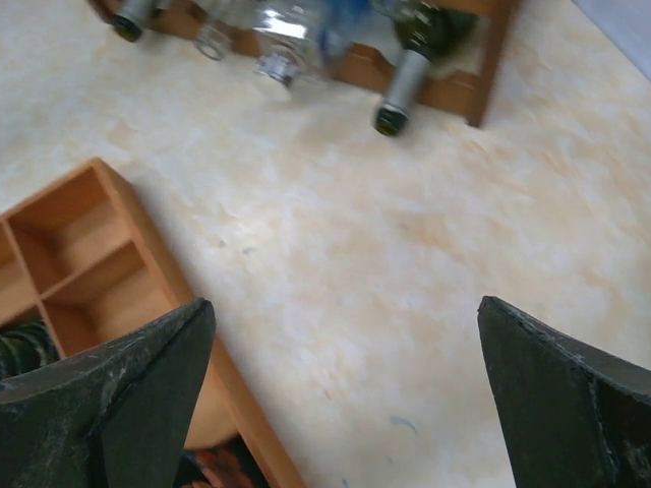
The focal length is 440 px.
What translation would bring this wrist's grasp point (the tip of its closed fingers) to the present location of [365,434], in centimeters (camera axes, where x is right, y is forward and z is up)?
(2.3, 17.3, -11.9)

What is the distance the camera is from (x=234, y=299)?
37.3 cm

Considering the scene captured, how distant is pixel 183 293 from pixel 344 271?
0.130 m

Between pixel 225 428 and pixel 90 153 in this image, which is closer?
pixel 225 428

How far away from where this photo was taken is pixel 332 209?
38.6 centimetres

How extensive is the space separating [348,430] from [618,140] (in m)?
0.334

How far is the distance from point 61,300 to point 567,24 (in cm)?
51.9

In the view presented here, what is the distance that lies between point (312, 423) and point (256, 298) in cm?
10.9

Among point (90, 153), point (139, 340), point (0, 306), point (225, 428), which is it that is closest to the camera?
point (139, 340)

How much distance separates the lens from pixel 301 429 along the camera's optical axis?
33.0cm

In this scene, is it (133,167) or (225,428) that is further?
(133,167)

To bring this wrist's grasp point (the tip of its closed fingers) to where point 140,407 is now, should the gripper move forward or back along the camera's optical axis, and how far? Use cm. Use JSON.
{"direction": "back", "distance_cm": 4.9}

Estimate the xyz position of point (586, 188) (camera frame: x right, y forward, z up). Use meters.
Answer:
(0.221, 0.355, 0.047)

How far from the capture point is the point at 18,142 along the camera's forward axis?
18.44 inches

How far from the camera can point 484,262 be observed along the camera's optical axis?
0.349 m

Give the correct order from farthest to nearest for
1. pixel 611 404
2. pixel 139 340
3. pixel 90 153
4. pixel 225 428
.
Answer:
pixel 90 153
pixel 225 428
pixel 139 340
pixel 611 404

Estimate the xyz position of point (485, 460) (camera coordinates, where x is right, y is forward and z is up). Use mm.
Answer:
(114, 302, -154)

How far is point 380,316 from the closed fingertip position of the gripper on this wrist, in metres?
0.206

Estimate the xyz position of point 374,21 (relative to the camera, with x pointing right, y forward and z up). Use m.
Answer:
(0.049, 0.425, 0.216)

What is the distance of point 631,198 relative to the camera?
34.7cm

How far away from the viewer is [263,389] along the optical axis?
0.345m

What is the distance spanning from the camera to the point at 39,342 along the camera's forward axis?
33.4 cm

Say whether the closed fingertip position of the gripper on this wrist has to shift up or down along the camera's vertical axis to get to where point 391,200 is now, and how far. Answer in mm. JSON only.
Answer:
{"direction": "up", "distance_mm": 59}

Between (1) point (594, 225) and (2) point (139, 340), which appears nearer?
(2) point (139, 340)

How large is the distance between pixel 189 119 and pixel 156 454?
1.278ft

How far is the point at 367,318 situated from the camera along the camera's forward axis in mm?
350

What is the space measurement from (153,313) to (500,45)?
338 millimetres
